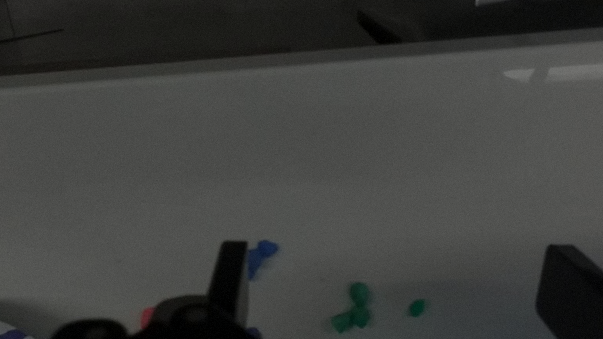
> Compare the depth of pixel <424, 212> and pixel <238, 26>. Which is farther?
pixel <238, 26>
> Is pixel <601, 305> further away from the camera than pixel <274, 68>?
no
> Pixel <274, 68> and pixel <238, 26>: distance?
86.2 cm
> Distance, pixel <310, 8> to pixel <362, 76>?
85.6 cm
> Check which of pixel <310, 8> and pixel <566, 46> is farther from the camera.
pixel <310, 8>
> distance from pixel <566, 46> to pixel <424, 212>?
8.2 cm
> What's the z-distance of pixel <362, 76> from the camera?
22.5 cm
